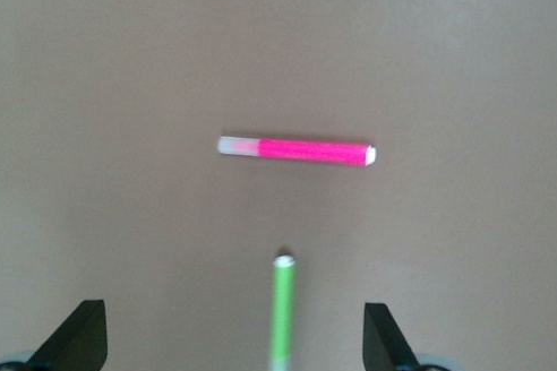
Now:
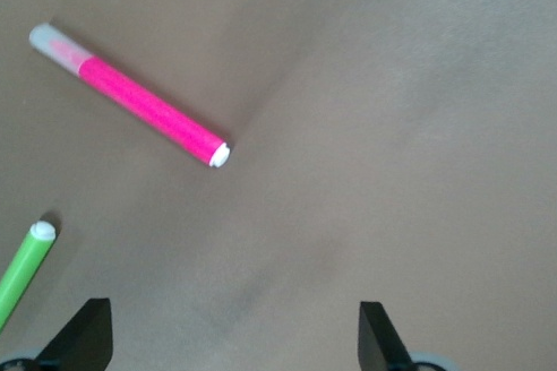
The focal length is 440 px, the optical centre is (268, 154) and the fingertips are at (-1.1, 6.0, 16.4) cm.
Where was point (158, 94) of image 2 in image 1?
[310, 140]
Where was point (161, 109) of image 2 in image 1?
[317, 147]
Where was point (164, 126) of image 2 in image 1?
[325, 156]
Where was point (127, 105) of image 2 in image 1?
[295, 157]
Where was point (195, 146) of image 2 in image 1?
[350, 158]
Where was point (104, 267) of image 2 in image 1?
[333, 265]
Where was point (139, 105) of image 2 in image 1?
[304, 152]
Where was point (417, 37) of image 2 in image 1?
[454, 12]
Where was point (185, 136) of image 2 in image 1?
[341, 156]
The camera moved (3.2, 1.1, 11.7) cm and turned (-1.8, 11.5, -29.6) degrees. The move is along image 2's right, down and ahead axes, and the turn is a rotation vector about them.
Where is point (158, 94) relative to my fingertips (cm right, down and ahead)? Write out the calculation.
Match in image 1: (310, 140)
Lens distortion: small
With the camera's turn undone = (310, 140) rotated by (1.8, -11.5, 29.6) degrees = (230, 127)
Disparity in x = 230 - 158 = 72 px
Pixels from centre = 230 - 268 = -38 px
Depth = (focal length * move right - pixels from centre * move ahead) / disparity = (440 * 3.2 - (-38) * 11.7) / 72 = (1408 - (-444.6)) / 72 = 1852.6 / 72 = 25.7 cm
Right of the camera = (x - centre x) * depth / focal length = (158 - 268) * 25.7 / 440 = -6.4 cm
Down from the camera = (y - centre y) * depth / focal length = (94 - 154) * 25.7 / 440 = -3.5 cm
From the fingertips = (right, down, depth) - fingertips = (-6.4, -3.5, 25.7) - (-1.1, 6.0, 16.4) = (-5.3, -9.5, 9.3) cm
If I closed now, would that point be between the fingertips? no
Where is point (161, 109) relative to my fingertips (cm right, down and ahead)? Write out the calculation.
Match in image 1: (317, 147)
Lens distortion: small
With the camera's turn undone = (317, 147) rotated by (1.8, -11.5, 29.6) degrees = (233, 136)
Disparity in x = 233 - 161 = 72 px
Pixels from centre = 233 - 268 = -35 px
Depth = (focal length * move right - pixels from centre * move ahead) / disparity = (440 * 3.2 - (-35) * 11.7) / 72 = (1408 - (-409.5)) / 72 = 1817.5 / 72 = 25.2 cm
Right of the camera = (x - centre x) * depth / focal length = (161 - 268) * 25.2 / 440 = -6.1 cm
Down from the camera = (y - centre y) * depth / focal length = (109 - 154) * 25.2 / 440 = -2.6 cm
From the fingertips = (right, down, depth) - fingertips = (-6.1, -2.6, 25.2) - (-1.1, 6.0, 16.4) = (-5.0, -8.6, 8.8) cm
If I closed now, would that point be between the fingertips? no
